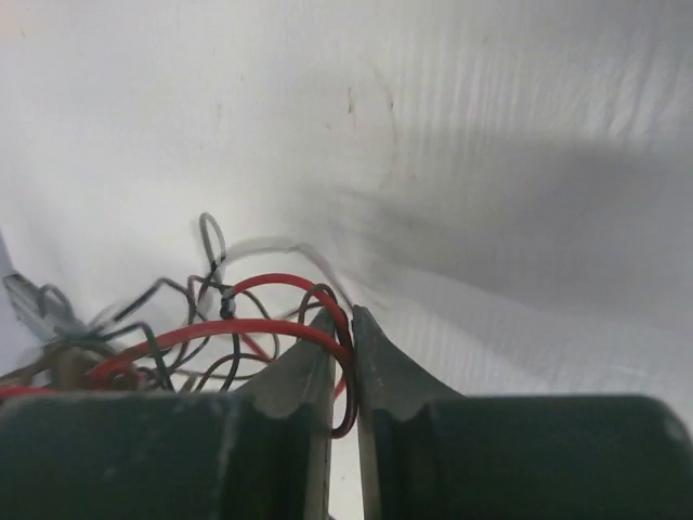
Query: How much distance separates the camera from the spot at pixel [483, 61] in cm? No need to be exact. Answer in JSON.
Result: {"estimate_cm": 12}
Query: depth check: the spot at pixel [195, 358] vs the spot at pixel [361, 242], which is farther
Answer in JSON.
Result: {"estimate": "spot at pixel [195, 358]"}
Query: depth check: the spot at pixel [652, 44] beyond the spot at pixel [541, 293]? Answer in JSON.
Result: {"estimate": false}
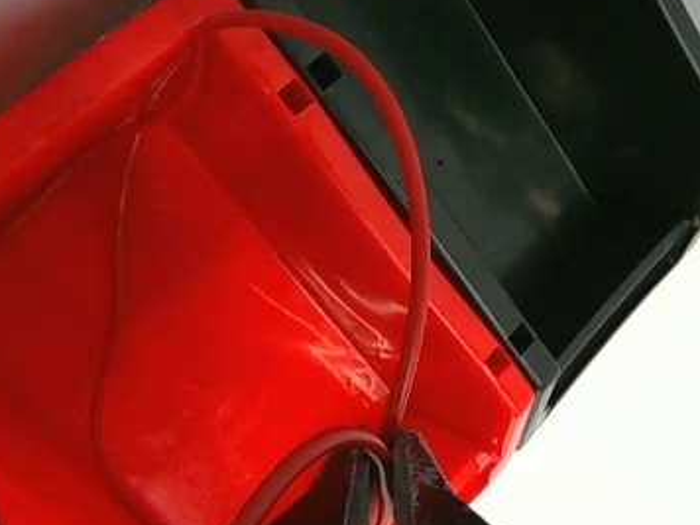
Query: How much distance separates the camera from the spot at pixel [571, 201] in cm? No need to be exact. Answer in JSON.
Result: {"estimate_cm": 32}
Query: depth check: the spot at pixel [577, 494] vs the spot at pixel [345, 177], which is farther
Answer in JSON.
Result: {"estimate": "spot at pixel [577, 494]"}
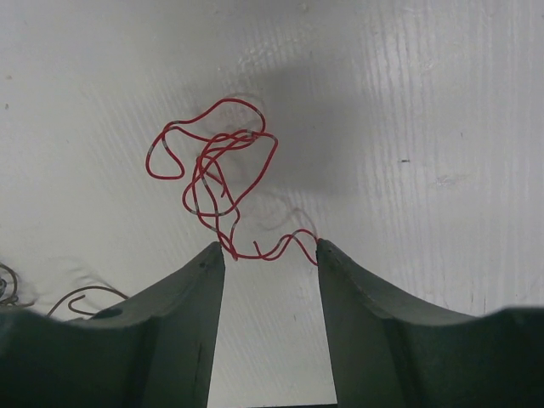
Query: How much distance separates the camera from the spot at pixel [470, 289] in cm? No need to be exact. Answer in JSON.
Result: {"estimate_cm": 19}
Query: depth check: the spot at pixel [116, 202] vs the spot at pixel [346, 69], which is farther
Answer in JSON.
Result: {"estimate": "spot at pixel [116, 202]"}
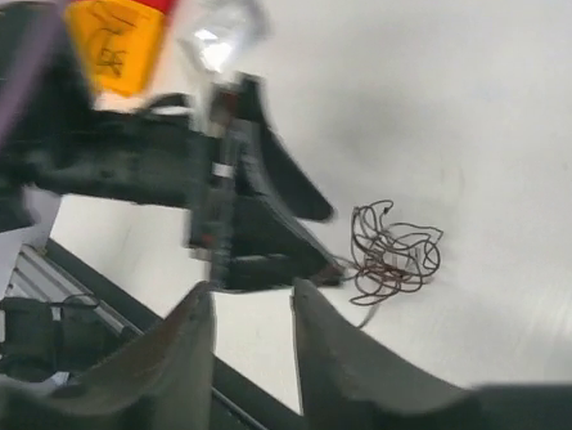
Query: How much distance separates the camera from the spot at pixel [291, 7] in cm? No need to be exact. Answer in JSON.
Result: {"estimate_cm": 57}
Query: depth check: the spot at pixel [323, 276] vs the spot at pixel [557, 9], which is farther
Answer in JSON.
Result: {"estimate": "spot at pixel [557, 9]"}
